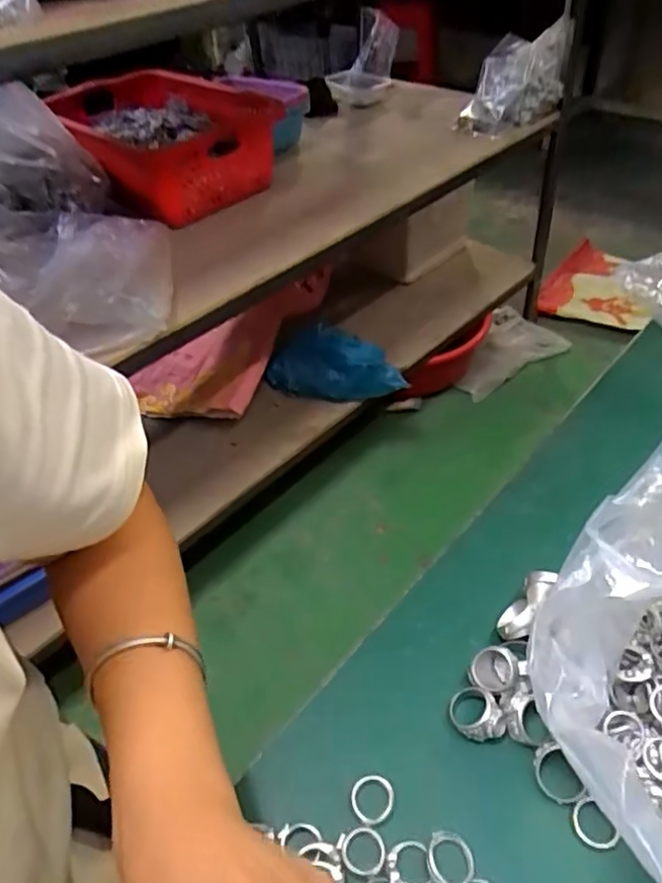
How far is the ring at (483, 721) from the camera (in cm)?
32.6
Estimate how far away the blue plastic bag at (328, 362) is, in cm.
125.2
